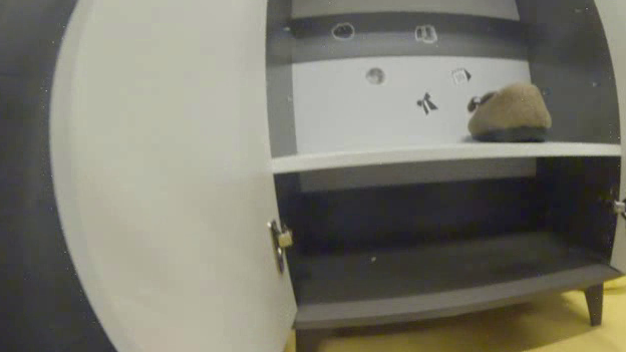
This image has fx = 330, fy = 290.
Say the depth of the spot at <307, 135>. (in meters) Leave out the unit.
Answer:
0.608
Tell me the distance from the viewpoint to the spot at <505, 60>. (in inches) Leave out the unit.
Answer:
19.9
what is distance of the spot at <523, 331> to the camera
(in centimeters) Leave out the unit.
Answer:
38.1
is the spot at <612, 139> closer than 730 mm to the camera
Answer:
yes
